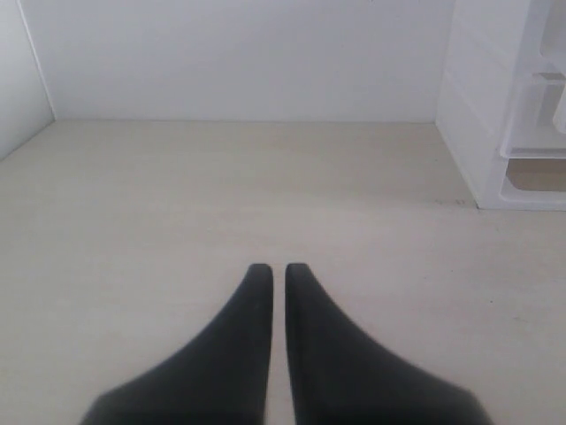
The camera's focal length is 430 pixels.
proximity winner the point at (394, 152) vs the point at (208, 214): The point at (208, 214).
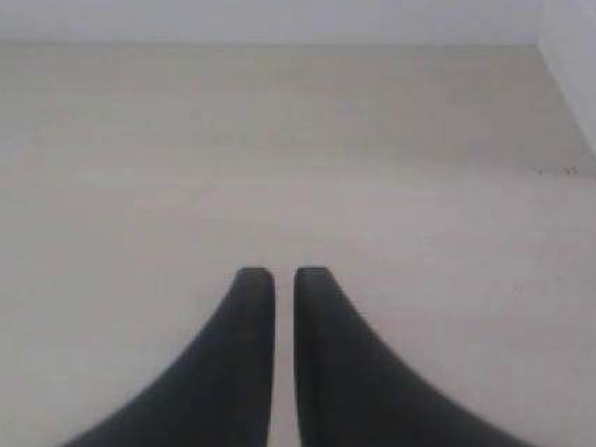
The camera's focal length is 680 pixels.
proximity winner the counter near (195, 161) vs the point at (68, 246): The point at (68, 246).
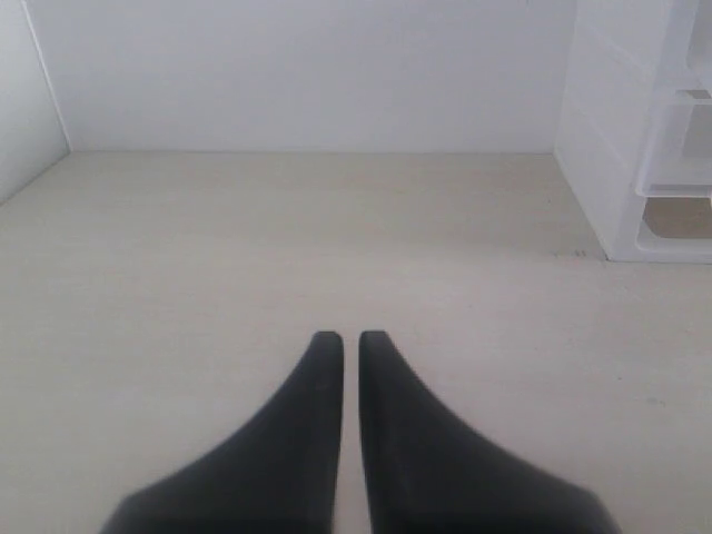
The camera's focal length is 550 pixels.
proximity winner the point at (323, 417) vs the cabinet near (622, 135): The point at (323, 417).
